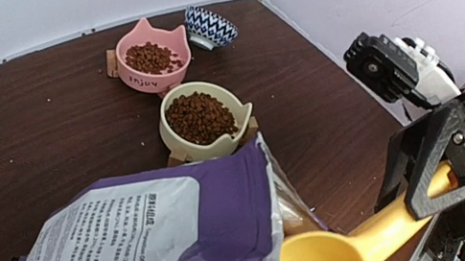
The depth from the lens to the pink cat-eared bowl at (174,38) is 54cm.
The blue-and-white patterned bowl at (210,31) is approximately 10cm in width.
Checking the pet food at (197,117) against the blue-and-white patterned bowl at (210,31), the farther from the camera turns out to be the blue-and-white patterned bowl.
